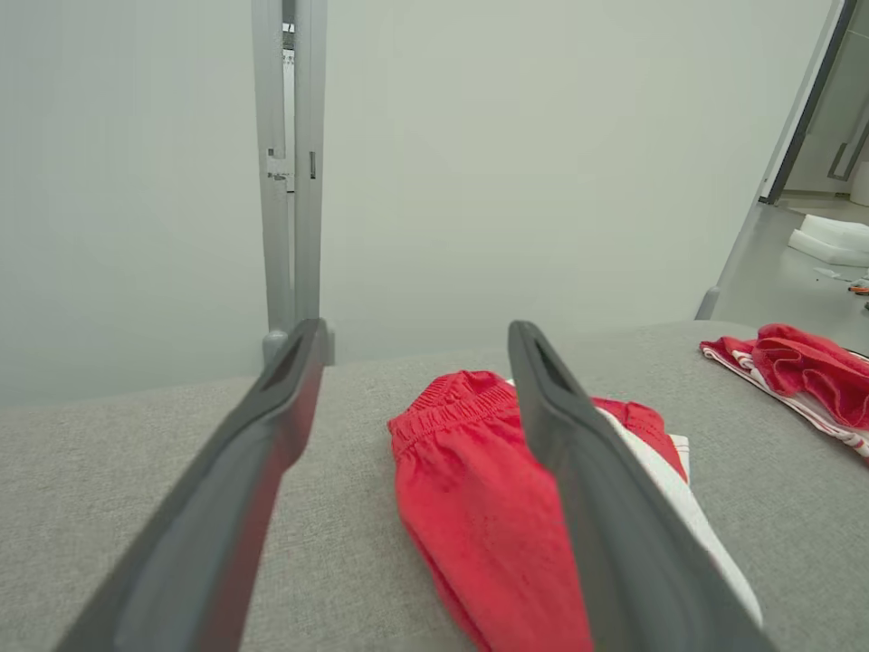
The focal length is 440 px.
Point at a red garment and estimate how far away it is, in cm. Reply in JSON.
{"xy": [864, 404], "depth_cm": 35.3}
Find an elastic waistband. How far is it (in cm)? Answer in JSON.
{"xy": [450, 410], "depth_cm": 24.9}
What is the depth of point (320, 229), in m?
0.63
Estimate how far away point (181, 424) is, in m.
0.31
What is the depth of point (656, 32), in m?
0.67
